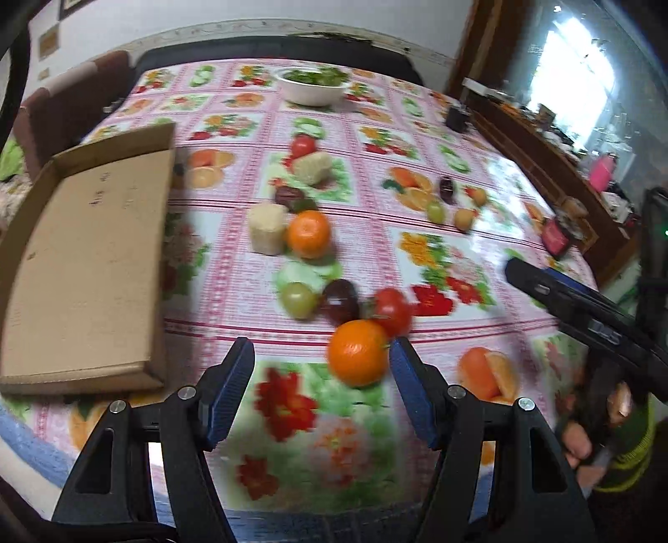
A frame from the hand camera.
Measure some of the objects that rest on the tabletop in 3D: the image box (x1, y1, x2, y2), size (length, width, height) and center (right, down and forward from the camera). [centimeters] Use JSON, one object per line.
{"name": "green grape", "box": [279, 282, 319, 320], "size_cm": [2.3, 1.6, 1.9], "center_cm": [-2.3, 2.0, 15.7]}
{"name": "orange fruit", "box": [286, 210, 331, 259], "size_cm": [2.9, 2.5, 3.0], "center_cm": [-1.8, -2.2, 18.2]}

